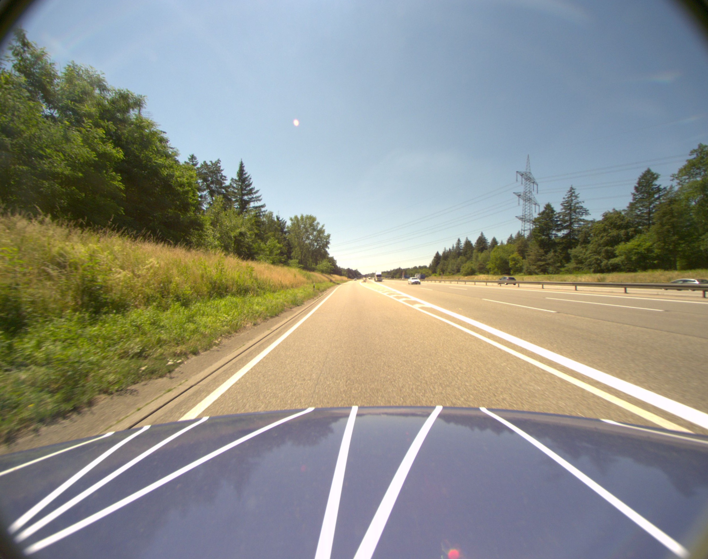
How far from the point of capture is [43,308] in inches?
166

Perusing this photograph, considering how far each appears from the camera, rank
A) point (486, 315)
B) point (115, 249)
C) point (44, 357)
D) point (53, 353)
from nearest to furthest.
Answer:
point (53, 353) < point (44, 357) < point (115, 249) < point (486, 315)

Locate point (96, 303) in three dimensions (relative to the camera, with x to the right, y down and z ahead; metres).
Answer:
(-5.28, 0.44, 5.07)

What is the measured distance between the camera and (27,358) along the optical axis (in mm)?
3450

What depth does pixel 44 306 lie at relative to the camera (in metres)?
4.29

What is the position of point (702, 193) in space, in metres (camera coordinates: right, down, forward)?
(66.70, -16.95, 47.78)

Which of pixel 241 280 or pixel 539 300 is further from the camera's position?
pixel 539 300

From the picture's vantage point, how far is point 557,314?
9.61 metres

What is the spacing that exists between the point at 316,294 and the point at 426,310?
1299cm

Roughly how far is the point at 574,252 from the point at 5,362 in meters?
96.0

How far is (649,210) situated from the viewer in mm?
58617

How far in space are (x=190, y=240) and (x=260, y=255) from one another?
49.9ft

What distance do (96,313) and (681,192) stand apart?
97547 mm

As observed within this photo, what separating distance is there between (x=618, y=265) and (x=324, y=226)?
75.4m

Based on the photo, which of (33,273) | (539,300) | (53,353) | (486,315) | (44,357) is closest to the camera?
(53,353)

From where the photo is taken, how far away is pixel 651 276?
127ft

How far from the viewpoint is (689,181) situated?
5629 cm

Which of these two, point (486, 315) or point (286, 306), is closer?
point (486, 315)

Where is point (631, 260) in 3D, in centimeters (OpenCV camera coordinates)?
(6199, -485, 5583)

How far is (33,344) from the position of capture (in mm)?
3760

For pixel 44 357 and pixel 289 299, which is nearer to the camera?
pixel 44 357

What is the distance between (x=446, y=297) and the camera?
706 inches

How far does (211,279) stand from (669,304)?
2021cm
